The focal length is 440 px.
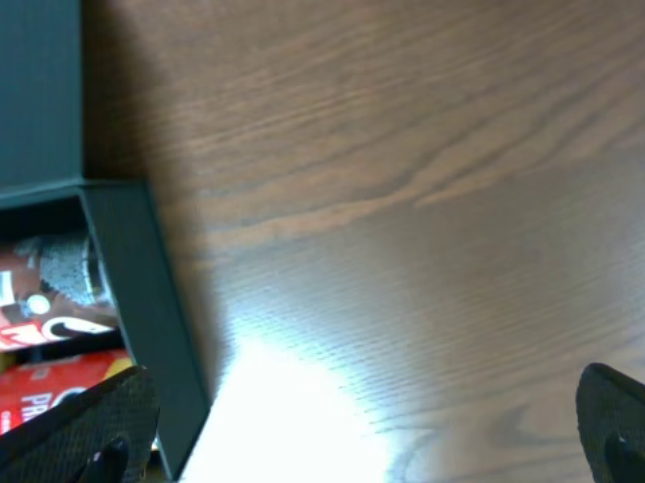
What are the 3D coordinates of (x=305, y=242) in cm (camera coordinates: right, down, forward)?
(-1.1, 0.0, 31.9)

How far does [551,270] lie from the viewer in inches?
12.63

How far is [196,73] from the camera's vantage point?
0.987 feet

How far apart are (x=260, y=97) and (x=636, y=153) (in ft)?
0.916

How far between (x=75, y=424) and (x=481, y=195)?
0.292 metres

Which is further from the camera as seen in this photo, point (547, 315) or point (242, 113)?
point (547, 315)

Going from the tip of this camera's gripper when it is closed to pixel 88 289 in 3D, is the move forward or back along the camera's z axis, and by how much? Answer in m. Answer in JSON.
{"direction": "forward", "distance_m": 0.158}

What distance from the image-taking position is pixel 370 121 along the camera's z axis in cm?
30.4

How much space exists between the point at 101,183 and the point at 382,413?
0.256 m

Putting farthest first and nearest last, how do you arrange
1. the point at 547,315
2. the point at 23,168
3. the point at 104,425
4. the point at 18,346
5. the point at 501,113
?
the point at 547,315 → the point at 501,113 → the point at 18,346 → the point at 23,168 → the point at 104,425

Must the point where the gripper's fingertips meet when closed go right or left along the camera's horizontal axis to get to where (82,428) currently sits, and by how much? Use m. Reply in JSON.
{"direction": "left", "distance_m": 0.047}

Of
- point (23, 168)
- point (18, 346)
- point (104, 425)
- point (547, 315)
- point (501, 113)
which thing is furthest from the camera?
point (547, 315)

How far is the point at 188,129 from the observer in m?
0.307

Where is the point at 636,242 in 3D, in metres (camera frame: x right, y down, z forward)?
(0.244, 0.000, 0.316)

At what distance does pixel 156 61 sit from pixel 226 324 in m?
0.189

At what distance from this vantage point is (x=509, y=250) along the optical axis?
0.319 m

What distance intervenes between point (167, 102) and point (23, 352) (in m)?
0.204

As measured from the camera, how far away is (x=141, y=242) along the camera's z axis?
0.944ft

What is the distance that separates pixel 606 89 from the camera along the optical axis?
0.298 metres

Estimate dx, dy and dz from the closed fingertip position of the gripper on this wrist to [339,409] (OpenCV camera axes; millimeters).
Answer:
(6, 97, 247)

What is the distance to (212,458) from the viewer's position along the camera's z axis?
0.349 m

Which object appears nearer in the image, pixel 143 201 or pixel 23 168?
pixel 23 168

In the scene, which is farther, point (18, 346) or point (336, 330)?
point (336, 330)

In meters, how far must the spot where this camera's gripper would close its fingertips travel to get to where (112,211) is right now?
0.215

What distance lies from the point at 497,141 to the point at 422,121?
0.057 metres

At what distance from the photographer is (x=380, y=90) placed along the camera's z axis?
301 mm

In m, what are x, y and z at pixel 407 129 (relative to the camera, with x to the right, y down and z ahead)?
(0.061, -0.080, 0.305)
